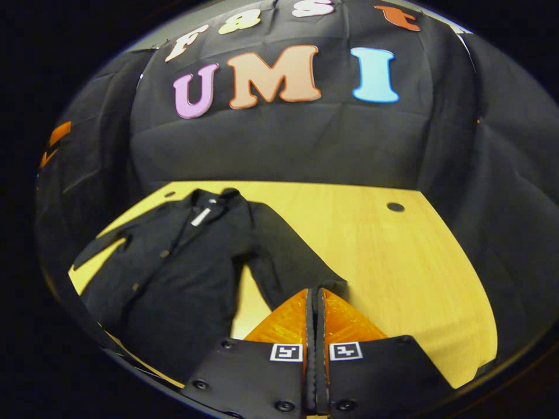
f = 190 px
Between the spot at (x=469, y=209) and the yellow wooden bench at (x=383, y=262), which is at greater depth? The spot at (x=469, y=209) is the farther one.
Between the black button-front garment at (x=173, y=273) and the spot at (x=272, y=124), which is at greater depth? The spot at (x=272, y=124) is the farther one.
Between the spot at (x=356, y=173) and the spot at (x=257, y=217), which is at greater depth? The spot at (x=356, y=173) is the farther one.
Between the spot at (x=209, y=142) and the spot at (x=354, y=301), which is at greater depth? The spot at (x=209, y=142) is the farther one.
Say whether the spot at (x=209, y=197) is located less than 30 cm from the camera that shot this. no
